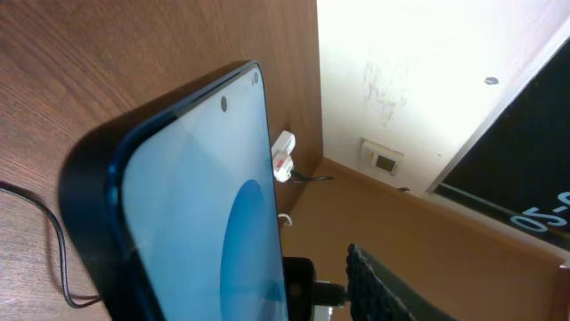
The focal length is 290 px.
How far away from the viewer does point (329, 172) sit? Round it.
1.09m
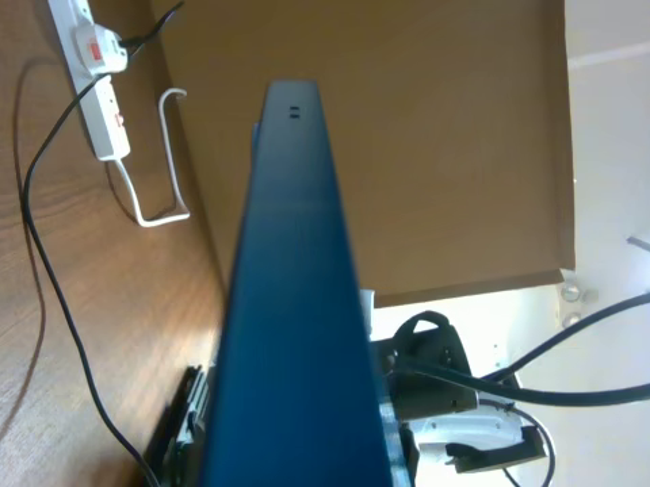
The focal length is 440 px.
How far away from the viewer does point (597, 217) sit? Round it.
2.86m
